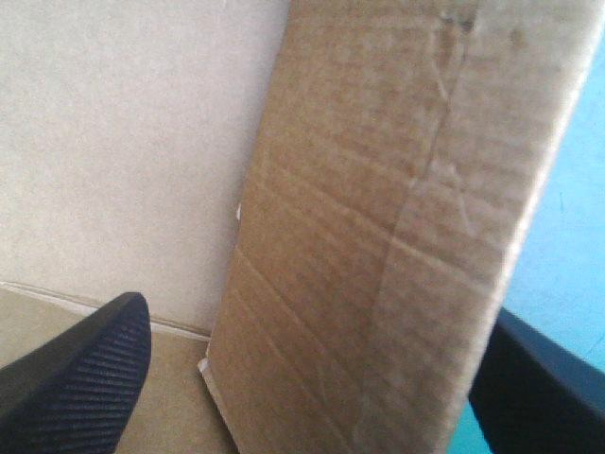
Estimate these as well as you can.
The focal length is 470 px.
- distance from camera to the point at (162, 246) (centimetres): 18.9
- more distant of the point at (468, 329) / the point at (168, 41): point at (168, 41)
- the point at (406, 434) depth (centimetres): 9.0
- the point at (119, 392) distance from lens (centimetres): 10.4
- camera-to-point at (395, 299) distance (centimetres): 9.5
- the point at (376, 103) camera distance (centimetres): 10.5
